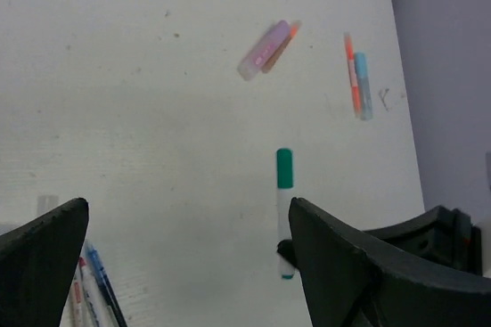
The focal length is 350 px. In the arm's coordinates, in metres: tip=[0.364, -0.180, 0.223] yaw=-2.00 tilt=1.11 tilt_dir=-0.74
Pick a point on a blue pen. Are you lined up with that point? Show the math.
Blue pen: at (102, 278)
Spot straight below the gripper: (80, 205)
Error right in the image ≈ 0.022 m
Error up in the image ≈ -0.067 m
Image right, in the arm's axes = (cos(yaw), sin(yaw)) = (cos(-2.00), sin(-2.00)) = (-0.416, -0.909)
Image up, in the arm's axes = (-sin(yaw), cos(yaw)) = (0.909, -0.416)
Move = error right × image right + error up × image up = 0.022 × (-0.416, -0.909) + (-0.067) × (0.909, -0.416) = (-0.070, 0.008) m
Target = tip + move = (0.364, -0.180) + (-0.070, 0.008) = (0.294, -0.172) m
Distance to move = √((-0.070)² + 0.008²) = 0.070 m
Lined up (within 0.02 m)? 0.070 ≥ 0.02, so no
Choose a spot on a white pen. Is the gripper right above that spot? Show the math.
White pen: at (97, 307)
Spot straight below the gripper: (80, 205)
Error right in the image ≈ 0.019 m
Error up in the image ≈ -0.091 m
Image right, in the arm's axes = (cos(yaw), sin(yaw)) = (cos(-2.00), sin(-2.00)) = (-0.416, -0.909)
Image up, in the arm's axes = (-sin(yaw), cos(yaw)) = (0.909, -0.416)
Move = error right × image right + error up × image up = 0.019 × (-0.416, -0.909) + (-0.091) × (0.909, -0.416) = (-0.091, 0.021) m
Target = tip + move = (0.364, -0.180) + (-0.091, 0.021) = (0.273, -0.159) m
Distance to move = √((-0.091)² + 0.021²) = 0.093 m
Lined up (within 0.02 m)? 0.093 ≥ 0.02, so no
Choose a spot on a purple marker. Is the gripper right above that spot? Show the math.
Purple marker: at (275, 36)
Spot straight below the gripper: (80, 205)
Error right in the image ≈ 0.244 m
Error up in the image ≈ 0.237 m
Image right, in the arm's axes = (cos(yaw), sin(yaw)) = (cos(-2.00), sin(-2.00)) = (-0.416, -0.909)
Image up, in the arm's axes = (-sin(yaw), cos(yaw)) = (0.909, -0.416)
Move = error right × image right + error up × image up = 0.244 × (-0.416, -0.909) + 0.237 × (0.909, -0.416) = (0.114, -0.320) m
Target = tip + move = (0.364, -0.180) + (0.114, -0.320) = (0.478, -0.500) m
Distance to move = √(0.114² + (-0.320)²) = 0.340 m
Lined up (within 0.02 m)? 0.340 ≥ 0.02, so no
